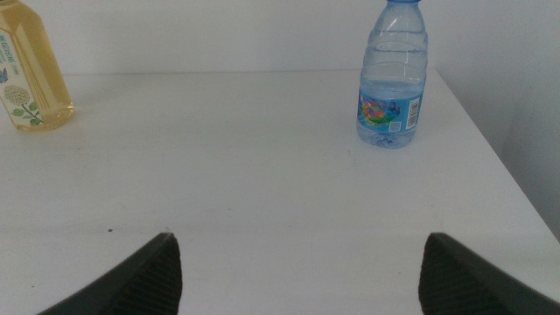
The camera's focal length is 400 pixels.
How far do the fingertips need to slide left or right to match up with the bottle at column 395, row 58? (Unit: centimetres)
right 10.4 centimeters
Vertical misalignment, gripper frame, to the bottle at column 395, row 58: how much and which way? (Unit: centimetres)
up 2.7 centimeters
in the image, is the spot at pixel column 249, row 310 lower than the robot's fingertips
yes
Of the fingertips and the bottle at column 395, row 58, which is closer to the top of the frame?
the bottle at column 395, row 58
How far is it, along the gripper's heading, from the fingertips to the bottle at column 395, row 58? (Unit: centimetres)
about 29.4 centimeters
